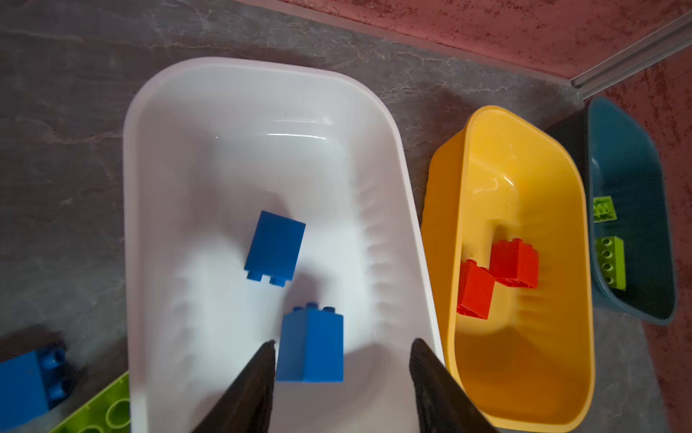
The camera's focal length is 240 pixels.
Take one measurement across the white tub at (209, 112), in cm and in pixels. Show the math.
Actual span ≈ 16.4 cm
Edges: (125, 248), (421, 242)
Apparent span = √((421 - 125)² + (248 - 242)²) = 296 px
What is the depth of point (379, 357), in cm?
20.5
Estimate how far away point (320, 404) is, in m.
0.185
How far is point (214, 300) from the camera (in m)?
0.174
